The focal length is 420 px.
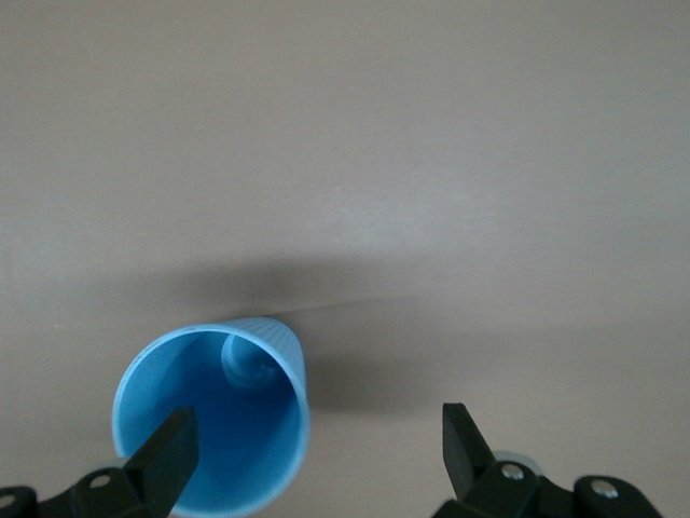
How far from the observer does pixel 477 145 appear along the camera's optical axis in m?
0.27

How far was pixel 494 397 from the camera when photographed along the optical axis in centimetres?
28.0

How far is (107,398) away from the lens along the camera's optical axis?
0.28m

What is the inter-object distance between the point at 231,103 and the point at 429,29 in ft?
0.45

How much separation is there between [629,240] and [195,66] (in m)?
0.31

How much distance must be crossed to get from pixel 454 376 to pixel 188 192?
0.707 ft

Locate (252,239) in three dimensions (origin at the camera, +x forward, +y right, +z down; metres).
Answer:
(0.277, -0.063, -0.014)

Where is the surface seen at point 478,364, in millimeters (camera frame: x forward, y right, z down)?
(279, 87, 69)

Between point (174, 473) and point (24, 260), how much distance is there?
23.1 centimetres

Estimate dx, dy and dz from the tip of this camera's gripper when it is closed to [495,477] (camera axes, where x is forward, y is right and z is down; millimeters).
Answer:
(-61, 47, -6)

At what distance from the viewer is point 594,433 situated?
0.28 metres

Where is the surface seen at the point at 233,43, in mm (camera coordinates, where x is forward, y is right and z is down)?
(271, -75, -142)

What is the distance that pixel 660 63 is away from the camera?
270mm

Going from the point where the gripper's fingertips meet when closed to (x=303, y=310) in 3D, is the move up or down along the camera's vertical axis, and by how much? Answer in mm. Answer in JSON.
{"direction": "up", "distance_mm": 27}

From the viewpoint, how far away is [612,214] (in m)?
0.27

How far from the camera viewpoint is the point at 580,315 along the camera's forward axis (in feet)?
0.91

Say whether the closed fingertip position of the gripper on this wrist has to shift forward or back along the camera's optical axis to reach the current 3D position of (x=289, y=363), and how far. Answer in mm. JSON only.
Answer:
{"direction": "forward", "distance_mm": 26}

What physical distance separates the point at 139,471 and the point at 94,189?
0.22 m

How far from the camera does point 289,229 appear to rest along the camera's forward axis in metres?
0.28

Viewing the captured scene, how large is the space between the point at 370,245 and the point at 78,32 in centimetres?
23.8

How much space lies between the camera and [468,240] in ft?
0.91

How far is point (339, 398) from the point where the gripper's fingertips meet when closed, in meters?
0.12
